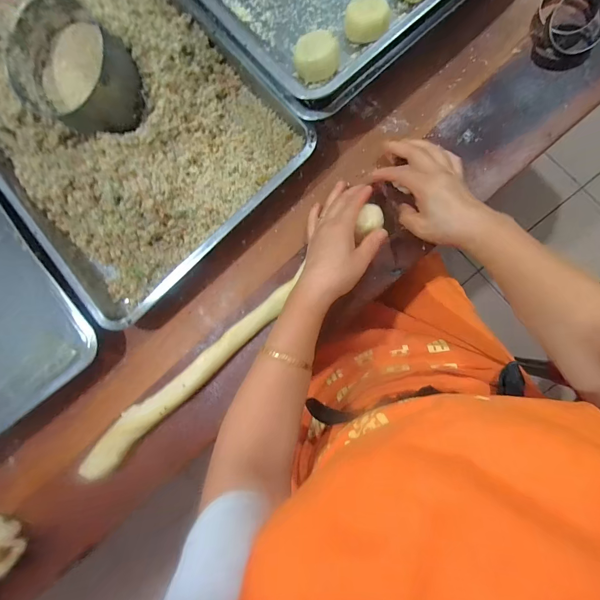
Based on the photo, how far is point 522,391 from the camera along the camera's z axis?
339 millimetres

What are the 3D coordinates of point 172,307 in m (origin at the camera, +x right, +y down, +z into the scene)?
(-0.187, 0.013, 0.476)

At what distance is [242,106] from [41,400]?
506mm

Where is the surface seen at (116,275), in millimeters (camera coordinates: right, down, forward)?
(-276, -36, 490)

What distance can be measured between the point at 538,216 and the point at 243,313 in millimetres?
949

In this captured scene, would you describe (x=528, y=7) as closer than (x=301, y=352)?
No

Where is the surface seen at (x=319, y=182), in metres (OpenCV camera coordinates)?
(0.028, -0.163, 0.444)

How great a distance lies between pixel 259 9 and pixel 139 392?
582mm

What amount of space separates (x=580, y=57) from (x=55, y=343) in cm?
84.7

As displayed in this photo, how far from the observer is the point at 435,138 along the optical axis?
417 millimetres

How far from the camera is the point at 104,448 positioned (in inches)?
17.87

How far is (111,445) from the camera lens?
452mm

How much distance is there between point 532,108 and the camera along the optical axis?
40.4 centimetres

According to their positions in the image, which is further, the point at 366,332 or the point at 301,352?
the point at 366,332

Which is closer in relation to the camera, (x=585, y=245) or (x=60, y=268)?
(x=60, y=268)

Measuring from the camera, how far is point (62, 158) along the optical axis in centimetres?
48.0

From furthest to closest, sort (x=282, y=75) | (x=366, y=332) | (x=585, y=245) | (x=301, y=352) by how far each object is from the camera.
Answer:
1. (x=585, y=245)
2. (x=366, y=332)
3. (x=282, y=75)
4. (x=301, y=352)

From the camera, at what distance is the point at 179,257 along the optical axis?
462mm

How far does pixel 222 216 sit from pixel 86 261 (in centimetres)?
23.5

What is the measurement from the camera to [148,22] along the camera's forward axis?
1.476 feet

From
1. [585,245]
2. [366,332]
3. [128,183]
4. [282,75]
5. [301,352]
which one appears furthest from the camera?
[585,245]

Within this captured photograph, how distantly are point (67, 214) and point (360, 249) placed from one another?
1.486 ft

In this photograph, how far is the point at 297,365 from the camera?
1.100 feet
